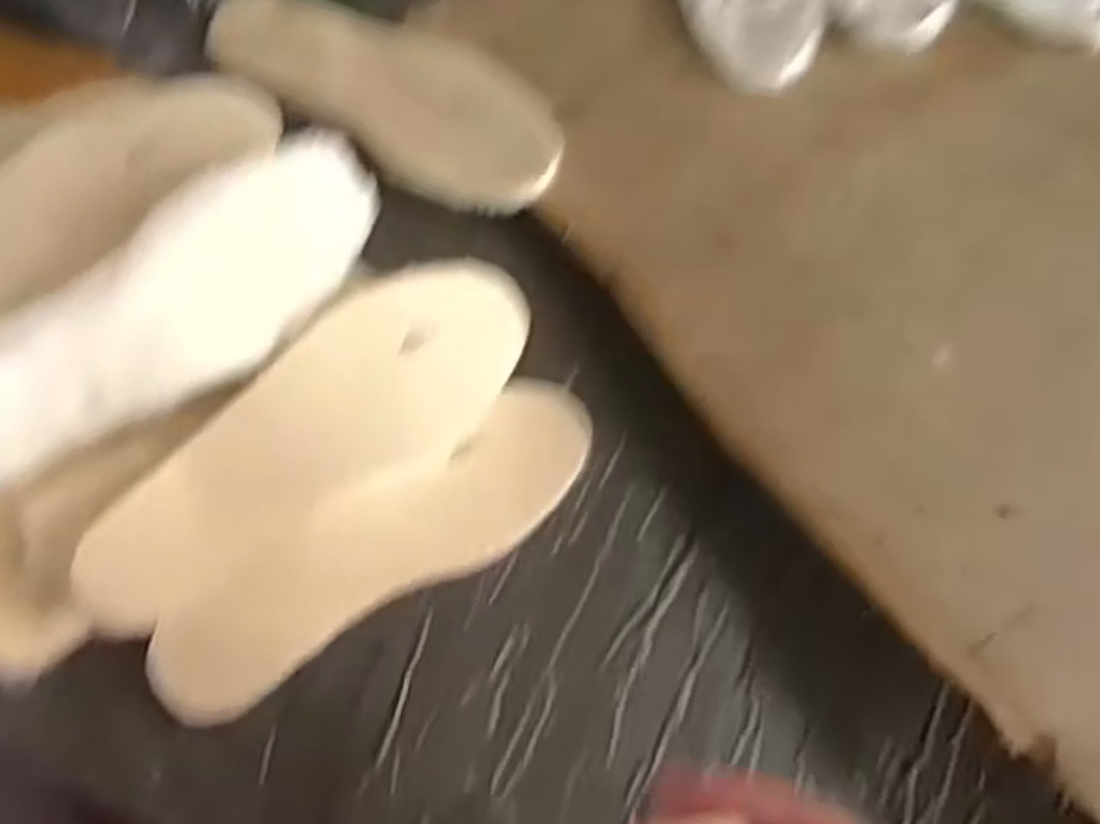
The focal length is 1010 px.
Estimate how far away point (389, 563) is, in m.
0.576
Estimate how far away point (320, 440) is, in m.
0.547
